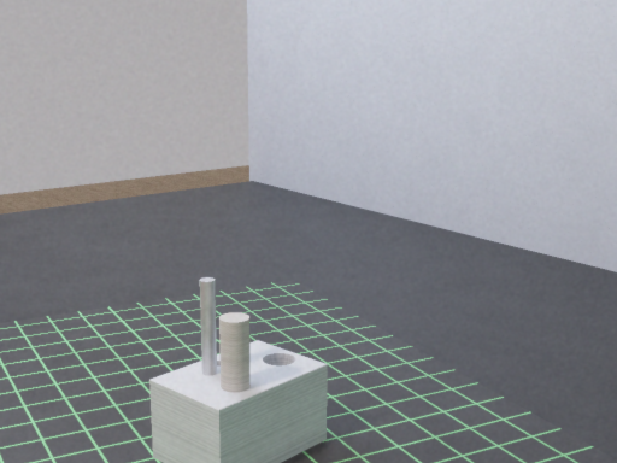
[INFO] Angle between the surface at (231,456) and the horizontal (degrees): 90
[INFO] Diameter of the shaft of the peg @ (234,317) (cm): 2
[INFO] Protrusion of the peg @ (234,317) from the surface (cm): 5
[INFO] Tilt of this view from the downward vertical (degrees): 76
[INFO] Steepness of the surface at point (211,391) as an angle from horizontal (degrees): 0
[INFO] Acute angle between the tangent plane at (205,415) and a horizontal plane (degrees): 90
